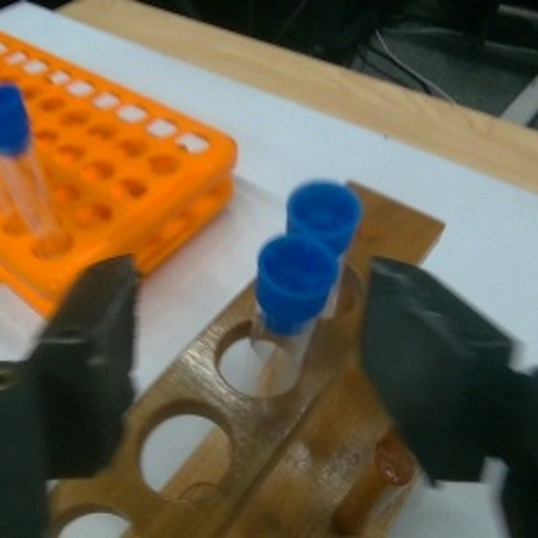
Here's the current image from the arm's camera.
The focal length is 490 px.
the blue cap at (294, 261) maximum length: 2.2 centimeters
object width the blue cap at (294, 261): 1.4 centimeters
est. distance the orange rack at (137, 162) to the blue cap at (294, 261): 15.7 centimeters
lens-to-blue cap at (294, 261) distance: 10.0 centimeters
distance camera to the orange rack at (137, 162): 24.0 centimeters
